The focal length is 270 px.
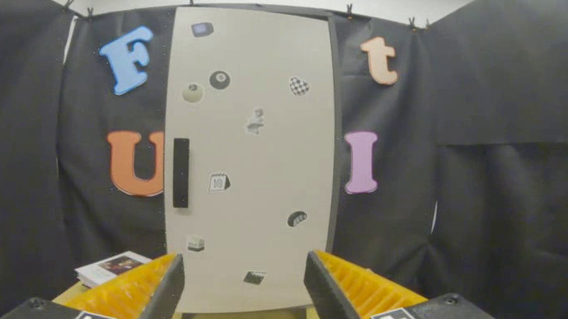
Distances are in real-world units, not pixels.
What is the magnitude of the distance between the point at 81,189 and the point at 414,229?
1.581 meters

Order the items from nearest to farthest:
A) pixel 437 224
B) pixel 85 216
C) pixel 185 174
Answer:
pixel 185 174
pixel 85 216
pixel 437 224

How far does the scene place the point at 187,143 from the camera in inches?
17.45

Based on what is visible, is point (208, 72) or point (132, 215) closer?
point (208, 72)

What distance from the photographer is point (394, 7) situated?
3.937 ft

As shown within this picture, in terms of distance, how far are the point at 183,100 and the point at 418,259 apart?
1.395 m

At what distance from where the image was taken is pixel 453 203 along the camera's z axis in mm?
1088

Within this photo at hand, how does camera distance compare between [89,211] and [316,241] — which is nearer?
[316,241]

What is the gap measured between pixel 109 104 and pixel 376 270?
1560 mm

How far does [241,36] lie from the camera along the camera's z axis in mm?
478

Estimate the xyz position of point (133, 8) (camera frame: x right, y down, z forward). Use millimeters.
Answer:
(-763, -950, 1068)

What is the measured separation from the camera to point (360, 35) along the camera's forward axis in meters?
1.153

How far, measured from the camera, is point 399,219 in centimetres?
120.2

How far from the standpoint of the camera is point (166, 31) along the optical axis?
3.293ft

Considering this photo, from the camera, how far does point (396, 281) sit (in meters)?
1.234

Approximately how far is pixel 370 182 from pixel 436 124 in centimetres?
48.8

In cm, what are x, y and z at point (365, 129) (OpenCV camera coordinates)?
(36.9, -14.9, 116.8)
